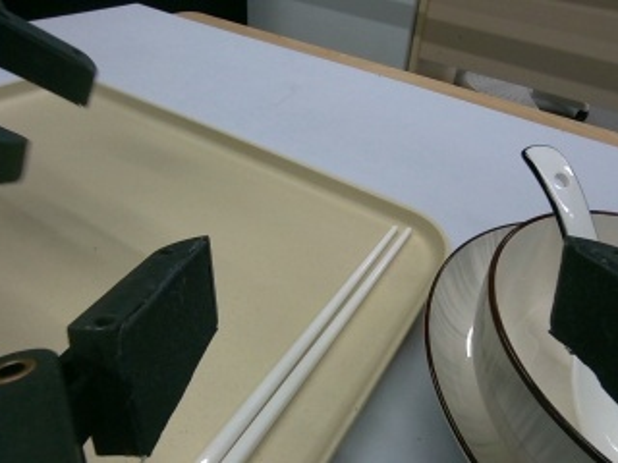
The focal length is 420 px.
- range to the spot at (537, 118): 427 mm
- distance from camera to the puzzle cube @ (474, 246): not in this picture
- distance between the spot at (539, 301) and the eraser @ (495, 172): not found
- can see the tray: Y
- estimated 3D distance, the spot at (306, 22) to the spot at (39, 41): 1534 mm
